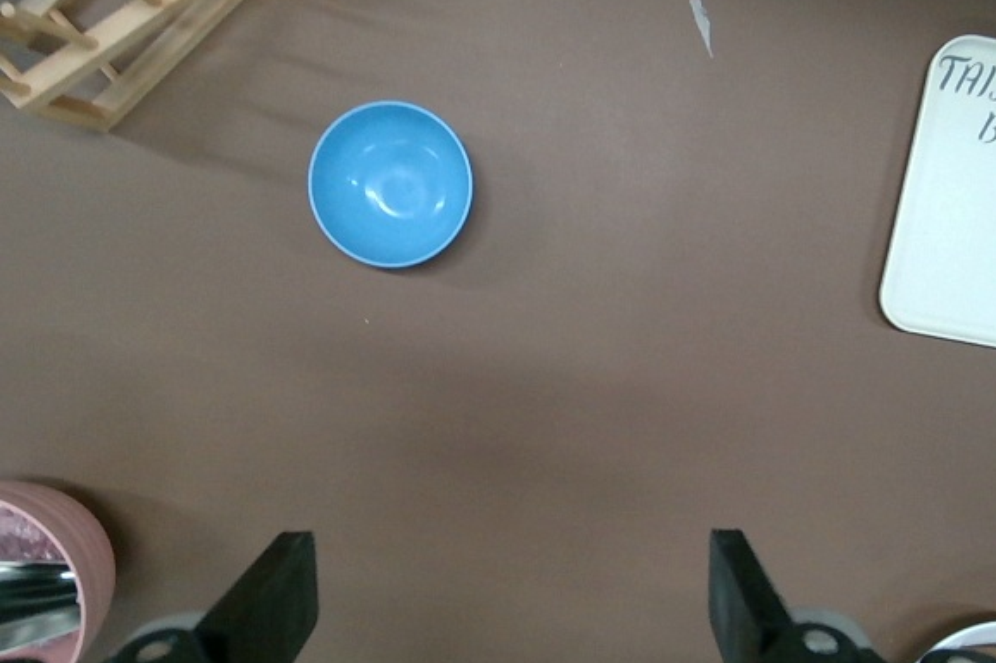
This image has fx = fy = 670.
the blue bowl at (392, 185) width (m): 0.13
